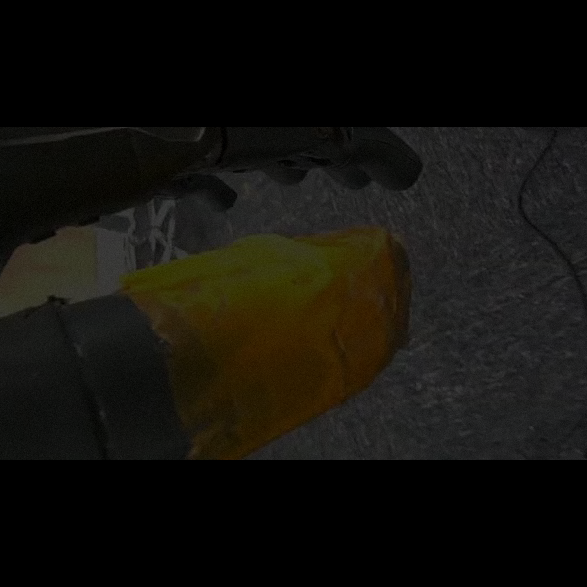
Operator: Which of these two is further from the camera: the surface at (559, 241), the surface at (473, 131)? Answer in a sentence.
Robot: Between the surface at (559, 241) and the surface at (473, 131), the more distant from the lens is the surface at (473, 131).
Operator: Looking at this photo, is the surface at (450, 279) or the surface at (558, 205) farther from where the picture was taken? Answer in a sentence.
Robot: Between the surface at (558, 205) and the surface at (450, 279), the one that lies farther from the camera is the surface at (450, 279).
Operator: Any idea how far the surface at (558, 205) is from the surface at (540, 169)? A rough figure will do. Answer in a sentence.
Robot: The actual distance between the surface at (558, 205) and the surface at (540, 169) is close to 2 inches.
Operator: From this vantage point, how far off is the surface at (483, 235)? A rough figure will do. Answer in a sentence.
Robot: Looking through the camera, the surface at (483, 235) is about 24 inches away.
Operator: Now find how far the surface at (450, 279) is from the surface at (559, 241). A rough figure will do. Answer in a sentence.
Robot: A string stretched from the surface at (559, 241) to the surface at (450, 279) would measure 6 inches.
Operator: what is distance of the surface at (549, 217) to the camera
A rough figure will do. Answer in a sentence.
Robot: The scene depth at the surface at (549, 217) is 22 inches.
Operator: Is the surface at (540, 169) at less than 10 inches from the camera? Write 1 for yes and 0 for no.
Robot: 0
